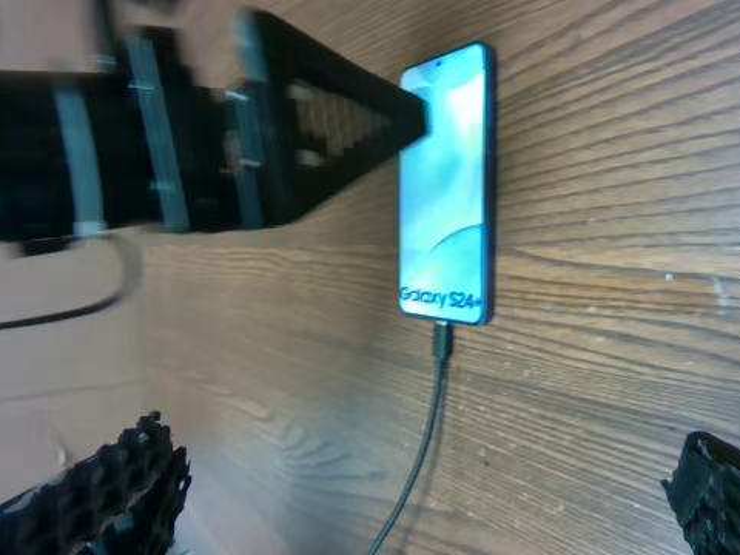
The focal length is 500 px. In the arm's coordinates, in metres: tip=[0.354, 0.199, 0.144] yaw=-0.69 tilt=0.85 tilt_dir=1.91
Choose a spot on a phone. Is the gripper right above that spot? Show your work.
Phone: at (447, 162)
Going straight down, the gripper lands at: (701, 351)
Gap right in the picture ≈ -0.137 m
Gap up in the picture ≈ 0.093 m
Picture right, in the arm's axes = (cos(yaw), sin(yaw)) = (cos(-0.69), sin(-0.69)) = (0.771, -0.637)
Picture up, in the arm's axes = (-sin(yaw), cos(yaw)) = (0.637, 0.771)
Move = gap right × picture right + gap up × picture up = -0.137 × (0.771, -0.637) + 0.093 × (0.637, 0.771) = (-0.046, 0.159) m
Goal = tip + move = (0.354, 0.199) + (-0.046, 0.159) = (0.308, 0.358) m
Distance to move = √((-0.046)² + 0.159²) = 0.166 m
Lined up (within 0.02 m)? 0.166 ≥ 0.02, so no
